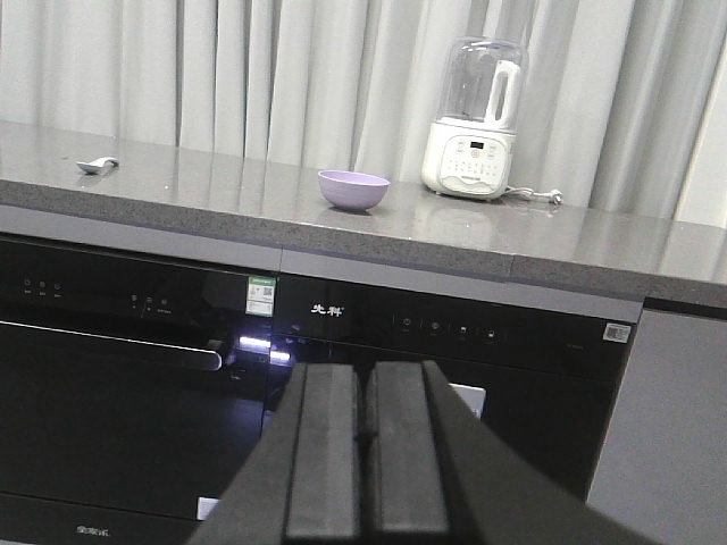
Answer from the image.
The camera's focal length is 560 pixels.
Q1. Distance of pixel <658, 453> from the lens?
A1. It's about 0.994 metres away.

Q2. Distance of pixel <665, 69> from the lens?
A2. It's about 1.421 metres away.

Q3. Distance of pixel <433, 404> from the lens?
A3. It's about 0.095 metres away.

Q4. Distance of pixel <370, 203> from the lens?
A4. It's about 1.013 metres away.

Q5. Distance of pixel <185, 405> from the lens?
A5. It's about 0.987 metres away.

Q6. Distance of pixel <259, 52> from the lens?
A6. It's about 1.425 metres away.

